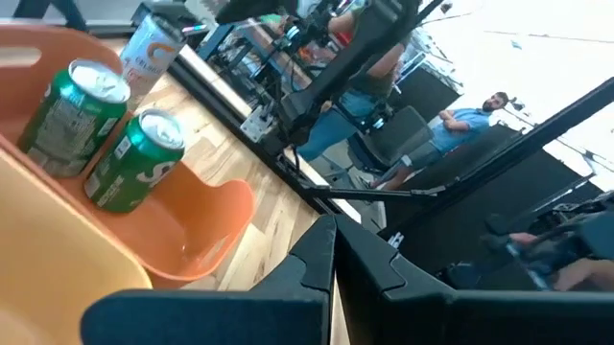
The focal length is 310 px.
Judging from the image, the green can @ x=139, y=159 is about 13 centimetres long.
A grasp on the green can @ x=139, y=159 requires a jaw opening of about 6 centimetres.
In this image, the depth of the green can @ x=139, y=159 is roughly 31 centimetres.
